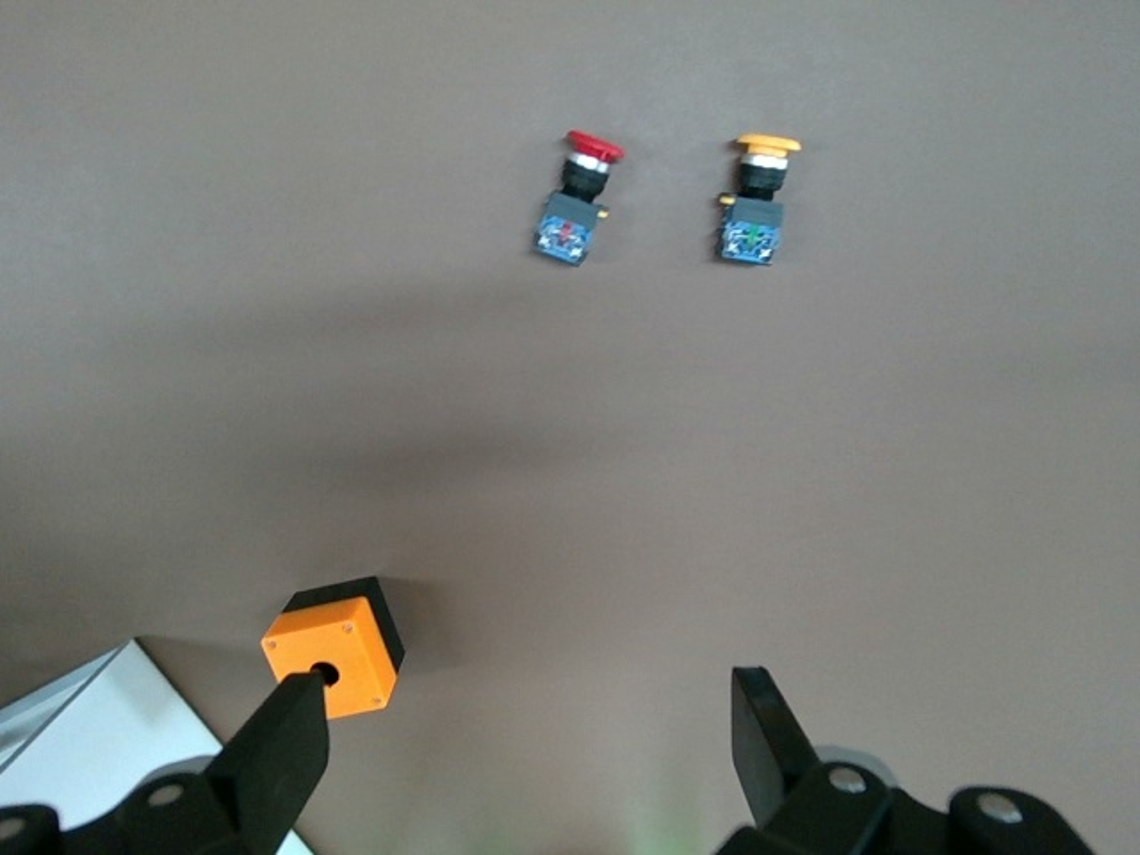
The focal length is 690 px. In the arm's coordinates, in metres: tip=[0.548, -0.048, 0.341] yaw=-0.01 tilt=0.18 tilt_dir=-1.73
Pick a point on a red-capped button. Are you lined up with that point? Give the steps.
Red-capped button: at (588, 143)
Where the gripper would land: (566, 373)
Offset right in the picture ≈ 0.016 m
Offset up in the picture ≈ 0.150 m
Picture right, in the arm's axes = (cos(yaw), sin(yaw)) = (cos(-0.01), sin(-0.01)) = (1.000, -0.010)
Picture up, in the arm's axes = (-sin(yaw), cos(yaw)) = (0.010, 1.000)
Move = offset right * picture right + offset up * picture up = 0.016 * (1.000, -0.010) + 0.150 * (0.010, 1.000) = (0.018, 0.150) m
New position = tip + move = (0.548, -0.048) + (0.018, 0.150) = (0.566, 0.102) m
Length of the move = sqrt(0.018^2 + 0.150^2) = 0.151 m
Lined up (within 0.02 m)? 0.151 >= 0.02, so no
